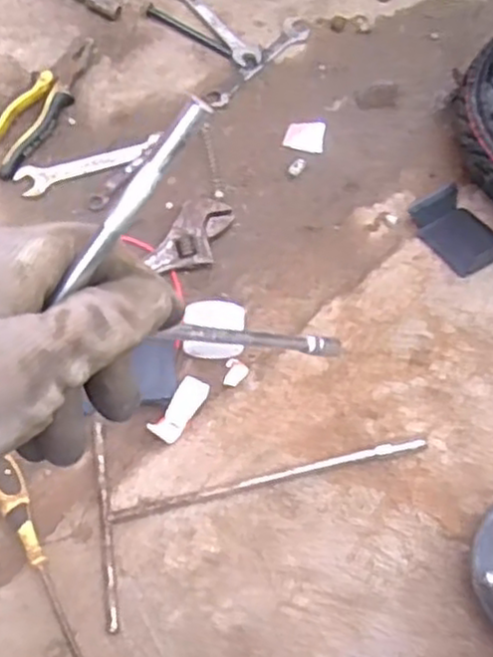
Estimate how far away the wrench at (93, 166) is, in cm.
81.7
